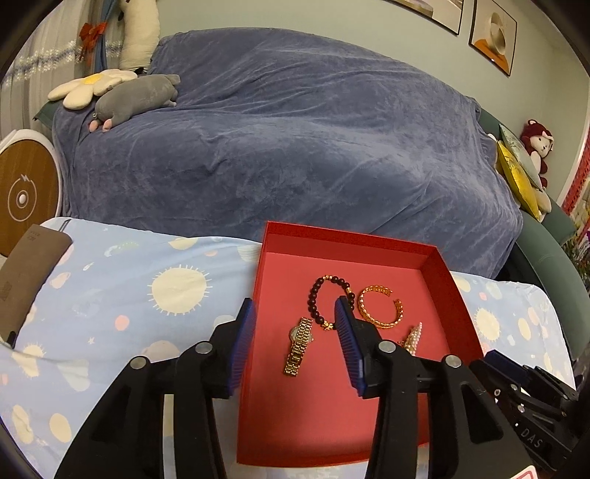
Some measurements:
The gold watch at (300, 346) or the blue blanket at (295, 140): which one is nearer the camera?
the gold watch
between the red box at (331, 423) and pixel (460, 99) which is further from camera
pixel (460, 99)
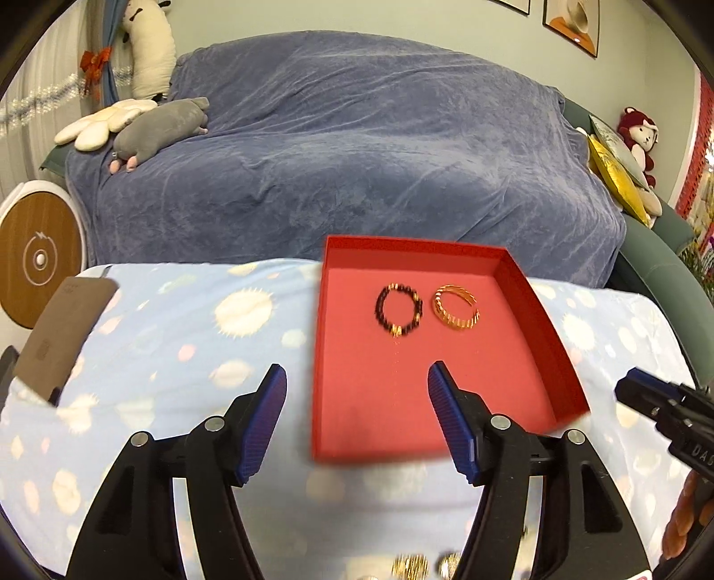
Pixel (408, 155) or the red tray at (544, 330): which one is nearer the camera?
the red tray at (544, 330)
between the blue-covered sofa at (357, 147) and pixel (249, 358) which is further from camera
the blue-covered sofa at (357, 147)
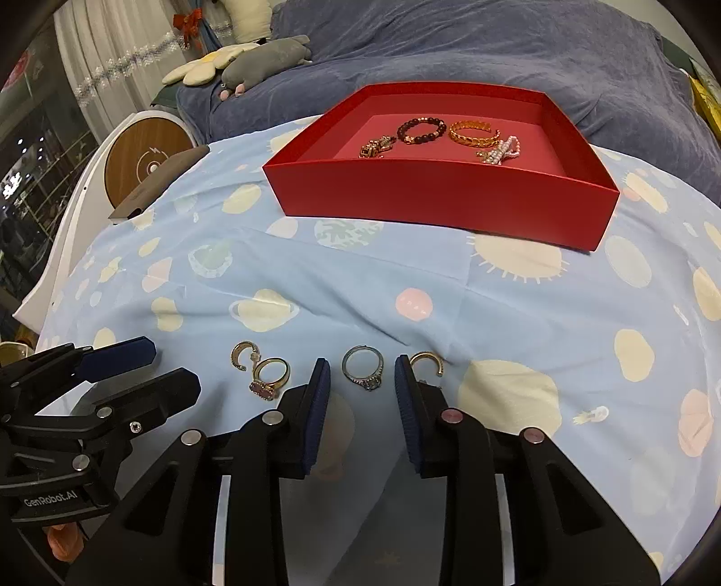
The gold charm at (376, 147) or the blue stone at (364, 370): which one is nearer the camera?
the blue stone
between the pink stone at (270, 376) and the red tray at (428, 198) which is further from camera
the red tray
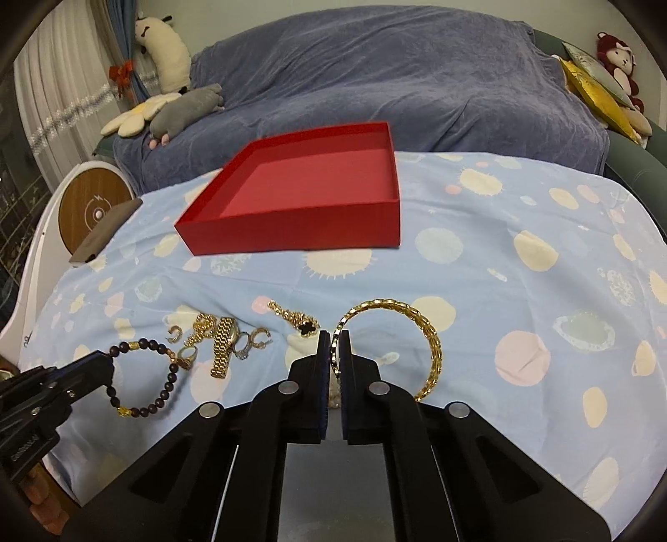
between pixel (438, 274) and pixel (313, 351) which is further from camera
pixel (438, 274)
